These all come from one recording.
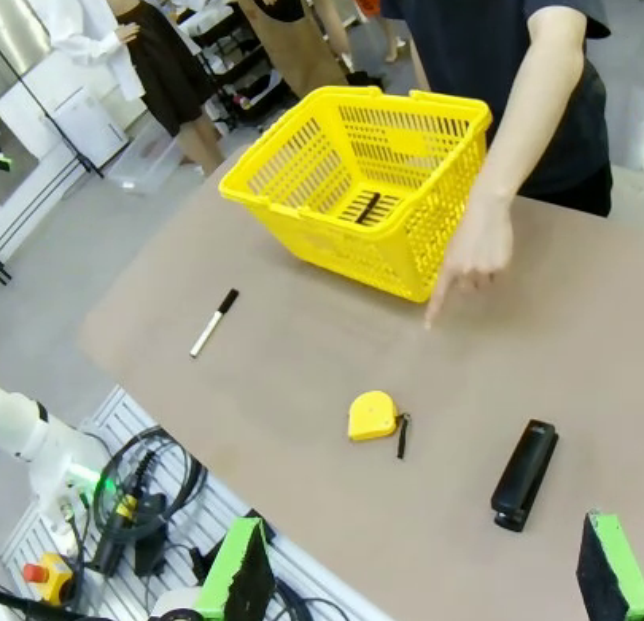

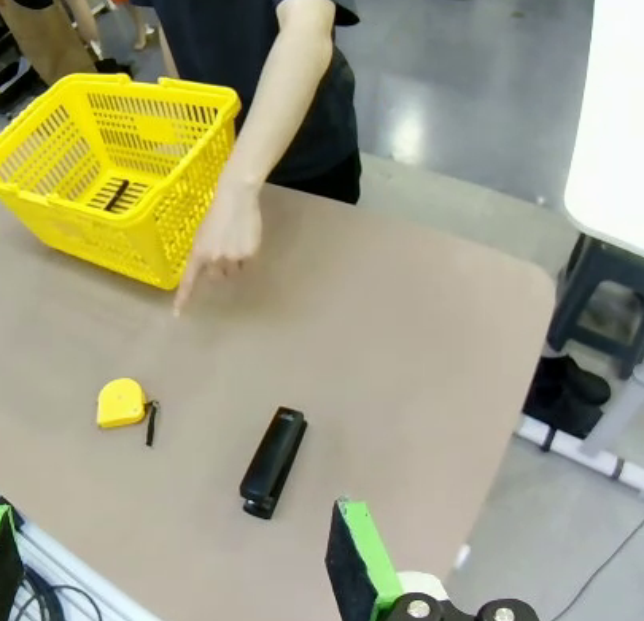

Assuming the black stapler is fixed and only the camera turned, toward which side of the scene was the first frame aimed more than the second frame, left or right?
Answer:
left
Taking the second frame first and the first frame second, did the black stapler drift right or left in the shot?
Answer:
right
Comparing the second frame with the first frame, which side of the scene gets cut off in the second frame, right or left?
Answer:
left
